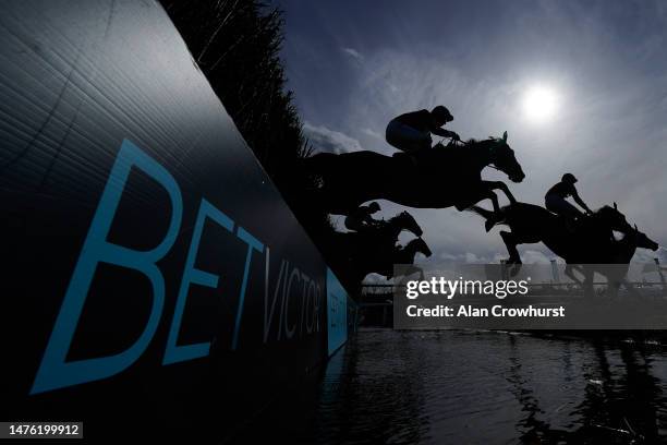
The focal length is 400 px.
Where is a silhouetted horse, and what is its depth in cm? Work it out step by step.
Position in the image: (415, 178)
Edge pixels: (311, 173), (522, 171)
Size in the image = sqrt((522 - 311)^2 + (173 - 171)^2) = 211 px
Physical size: about 241.1 cm
Depth = focal length * physical size / size in the image = 400 * 241.1 / 211 = 457.1 cm
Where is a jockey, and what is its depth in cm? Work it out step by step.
Position in the image: (419, 129)
Edge pixels: (386, 137), (452, 119)
Size in the image = sqrt((452 - 386)^2 + (137 - 119)^2) = 68 px
Physical size: about 75.0 cm
Depth = focal length * physical size / size in the image = 400 * 75.0 / 68 = 441.2 cm
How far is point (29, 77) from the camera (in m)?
1.17
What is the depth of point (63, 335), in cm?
119.4
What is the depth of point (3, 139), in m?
1.15
